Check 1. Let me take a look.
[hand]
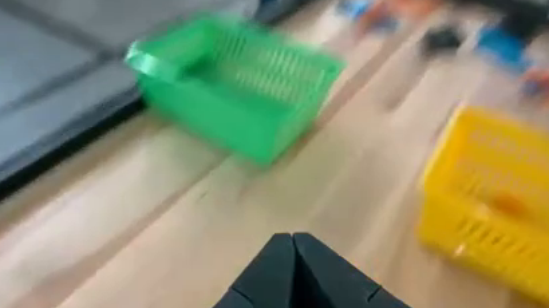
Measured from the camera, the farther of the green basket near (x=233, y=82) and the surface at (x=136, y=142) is the green basket near (x=233, y=82).
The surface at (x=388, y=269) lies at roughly 29 centimetres from the camera.
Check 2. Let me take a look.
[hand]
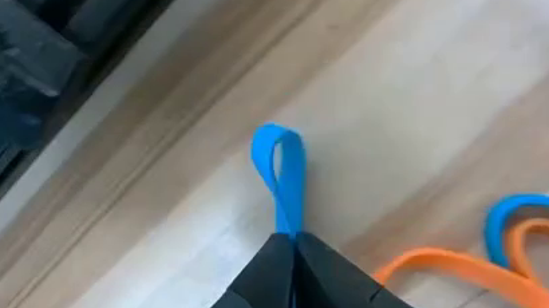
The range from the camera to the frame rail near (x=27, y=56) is 9 centimetres.
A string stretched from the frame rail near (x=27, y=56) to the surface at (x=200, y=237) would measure 6 centimetres.
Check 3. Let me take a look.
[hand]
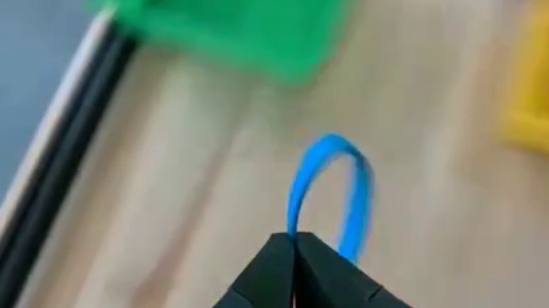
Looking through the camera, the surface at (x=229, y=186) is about 28 centimetres away.
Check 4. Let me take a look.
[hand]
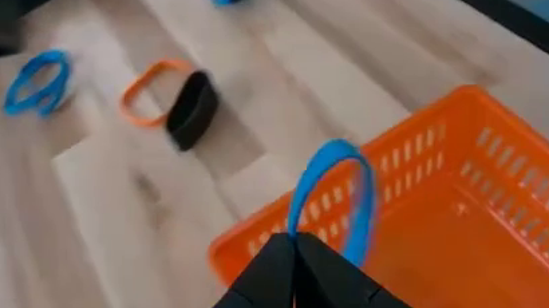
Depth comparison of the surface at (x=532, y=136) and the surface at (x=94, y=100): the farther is the surface at (x=94, y=100).
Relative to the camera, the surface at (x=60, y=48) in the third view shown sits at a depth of 135 centimetres.
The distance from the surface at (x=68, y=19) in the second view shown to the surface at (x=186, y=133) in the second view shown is 4 centimetres.
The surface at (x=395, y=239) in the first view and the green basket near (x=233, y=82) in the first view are 22 centimetres apart.
